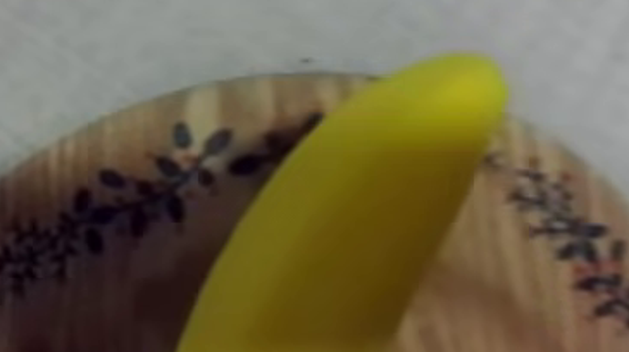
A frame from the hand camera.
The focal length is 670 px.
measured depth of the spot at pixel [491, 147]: 0.205 m.
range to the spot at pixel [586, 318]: 0.210 m.
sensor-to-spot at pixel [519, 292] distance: 0.209 m.
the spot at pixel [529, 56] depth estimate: 0.221 m.
